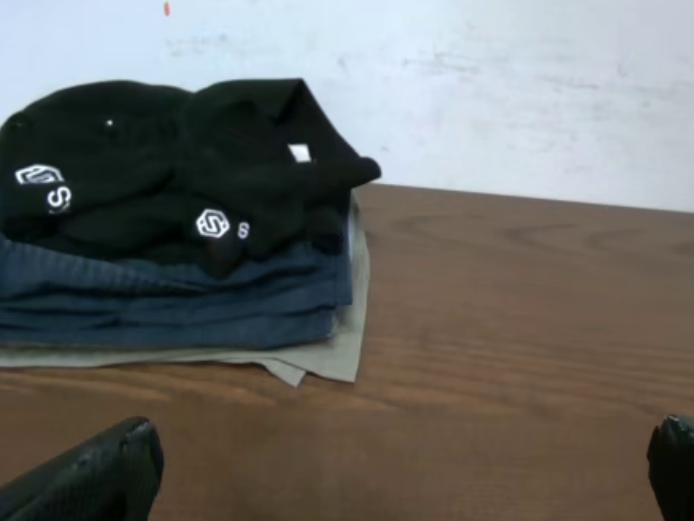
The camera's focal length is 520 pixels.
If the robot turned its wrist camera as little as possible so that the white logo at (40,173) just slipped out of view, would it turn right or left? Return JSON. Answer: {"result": "right"}
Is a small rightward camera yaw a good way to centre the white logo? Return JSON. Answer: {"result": "no"}
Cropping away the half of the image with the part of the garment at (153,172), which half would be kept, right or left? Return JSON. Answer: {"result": "right"}
